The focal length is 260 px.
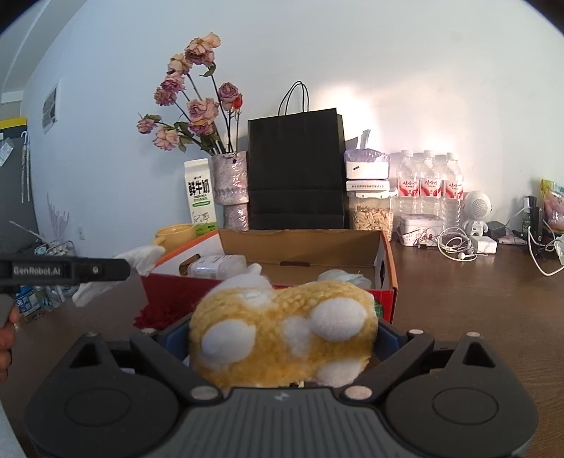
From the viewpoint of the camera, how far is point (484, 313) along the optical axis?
27.4 centimetres

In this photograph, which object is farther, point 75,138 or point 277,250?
point 75,138

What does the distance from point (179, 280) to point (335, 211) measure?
428mm

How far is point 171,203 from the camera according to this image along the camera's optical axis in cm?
95.3

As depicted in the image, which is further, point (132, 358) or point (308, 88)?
point (308, 88)

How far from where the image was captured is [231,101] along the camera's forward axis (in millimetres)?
553

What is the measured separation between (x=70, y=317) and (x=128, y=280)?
165 mm

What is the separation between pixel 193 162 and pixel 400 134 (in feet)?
1.902

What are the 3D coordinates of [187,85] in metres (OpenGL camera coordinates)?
(-0.339, 0.603, -0.746)

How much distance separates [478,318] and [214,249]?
1.539ft

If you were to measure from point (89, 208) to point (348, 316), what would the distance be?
5.328 ft

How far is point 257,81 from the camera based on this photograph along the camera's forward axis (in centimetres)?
67.6

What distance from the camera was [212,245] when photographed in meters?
0.501

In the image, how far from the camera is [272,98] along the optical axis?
681mm

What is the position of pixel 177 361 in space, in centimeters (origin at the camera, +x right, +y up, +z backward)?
(-3.1, -3.2, -6.8)

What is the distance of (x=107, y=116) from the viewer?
0.954 m

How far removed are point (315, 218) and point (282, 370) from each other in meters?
0.569

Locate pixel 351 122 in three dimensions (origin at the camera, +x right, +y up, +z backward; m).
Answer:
(0.188, 0.359, -0.634)

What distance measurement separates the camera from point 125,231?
1.125 meters

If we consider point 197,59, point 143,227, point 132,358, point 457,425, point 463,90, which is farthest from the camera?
point 143,227

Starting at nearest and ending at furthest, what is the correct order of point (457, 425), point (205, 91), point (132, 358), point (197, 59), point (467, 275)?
point (457, 425)
point (132, 358)
point (467, 275)
point (197, 59)
point (205, 91)

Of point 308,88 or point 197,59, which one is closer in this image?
point 197,59

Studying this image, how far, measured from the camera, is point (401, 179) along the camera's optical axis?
599 millimetres
